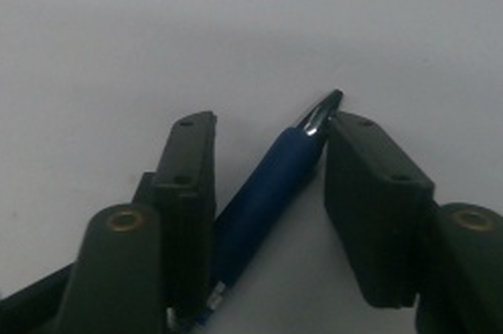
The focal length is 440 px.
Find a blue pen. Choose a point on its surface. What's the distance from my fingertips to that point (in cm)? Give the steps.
Where the fingertips would meet: pixel (258, 145), depth ~ 11.2 cm
Blue pen: pixel (246, 221), depth ~ 10.3 cm
Forward = object depth - fingertip depth = 10.3 - 11.2 = -0.9 cm
Right of the fingertips ~ -0.3 cm
Down from the fingertips ~ 1.7 cm
Total distance = sqrt(forward**2 + right**2 + down**2) = sqrt((-0.9)**2 + (-0.3)**2 + 1.7**2) = 1.9 cm
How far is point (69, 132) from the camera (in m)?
0.11
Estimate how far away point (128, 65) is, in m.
0.12
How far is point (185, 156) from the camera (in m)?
0.08
